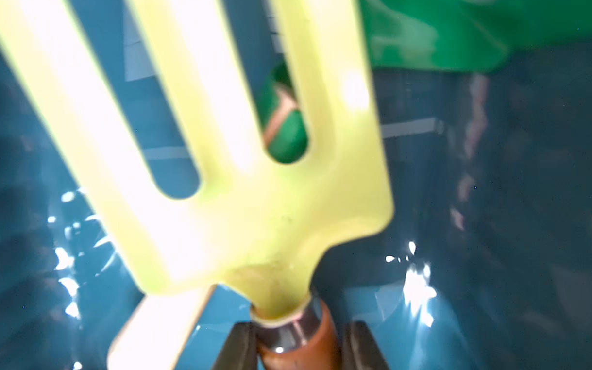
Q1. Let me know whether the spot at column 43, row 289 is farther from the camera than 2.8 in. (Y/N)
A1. Y.

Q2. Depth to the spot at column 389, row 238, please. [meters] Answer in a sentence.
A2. The z-distance from the camera to the spot at column 389, row 238 is 0.110 m.

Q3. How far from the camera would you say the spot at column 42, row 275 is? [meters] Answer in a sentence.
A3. Measured from the camera, the spot at column 42, row 275 is 0.124 m away.

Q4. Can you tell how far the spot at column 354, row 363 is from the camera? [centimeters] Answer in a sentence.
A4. The spot at column 354, row 363 lies at roughly 8.1 cm from the camera.

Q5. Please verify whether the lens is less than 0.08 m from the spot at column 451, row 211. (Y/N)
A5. N.

